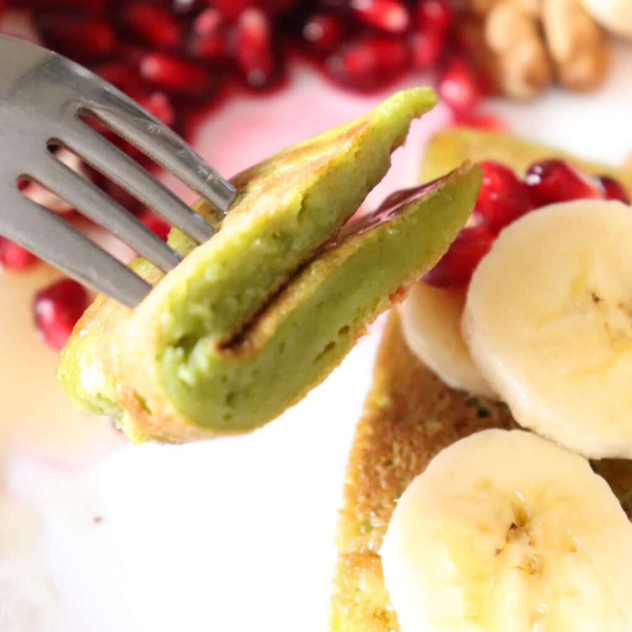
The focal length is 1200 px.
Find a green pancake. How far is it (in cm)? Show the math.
Location: (266, 287)
Edges: (102, 413), (475, 166)
Size in pixels = sqrt((475 - 102)^2 + (413 - 166)^2) = 447 px
Physical size ≈ 5.5 cm
Depth = focal length * physical size / size in pixels = 1200 * 5.5 / 447 = 14.8 cm
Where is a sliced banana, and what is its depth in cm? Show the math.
Location: (441, 336)
Edges: (415, 284), (474, 394)
Size in pixels = sqrt((474 - 415)^2 + (394 - 284)^2) = 125 px
Physical size ≈ 2.0 cm
Depth = focal length * physical size / size in pixels = 1200 * 2.0 / 125 = 19.2 cm
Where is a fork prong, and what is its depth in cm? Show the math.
Location: (166, 150)
Edges: (85, 103), (232, 201)
Size in pixels = sqrt((232 - 85)^2 + (201 - 103)^2) = 177 px
Physical size ≈ 2.4 cm
Depth = focal length * physical size / size in pixels = 1200 * 2.4 / 177 = 16.3 cm
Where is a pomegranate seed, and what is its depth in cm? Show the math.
Location: (560, 182)
Edges: (525, 176), (603, 191)
Size in pixels = sqrt((603 - 525)^2 + (191 - 176)^2) = 79 px
Physical size ≈ 1.4 cm
Depth = focal length * physical size / size in pixels = 1200 * 1.4 / 79 = 21.3 cm
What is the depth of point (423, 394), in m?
0.20
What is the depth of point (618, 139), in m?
0.25
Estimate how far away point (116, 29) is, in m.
0.26
